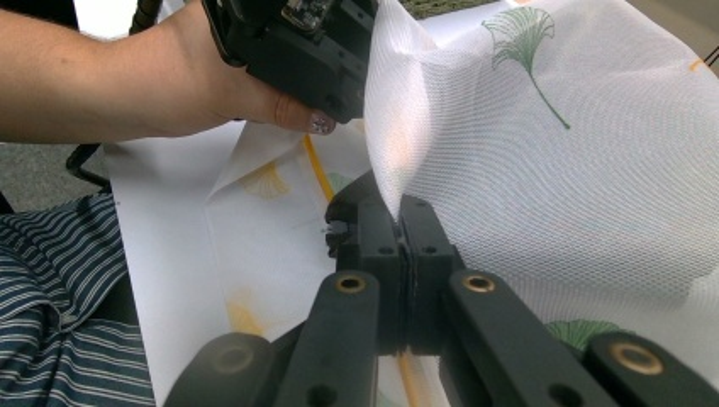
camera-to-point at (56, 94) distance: 8.0 in.
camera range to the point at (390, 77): 5.1 in.
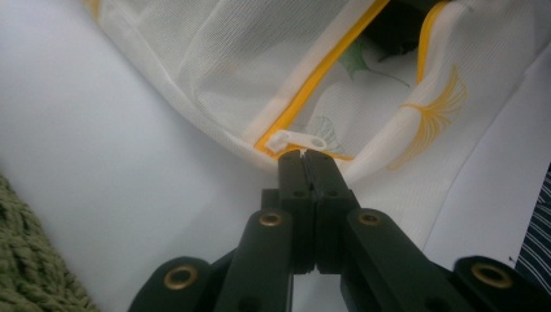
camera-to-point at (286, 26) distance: 4.5 in.
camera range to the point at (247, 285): 2.0 in.
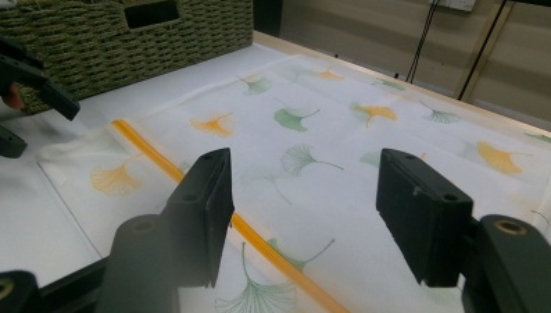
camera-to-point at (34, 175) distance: 11.2 in.
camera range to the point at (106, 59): 15.7 in.
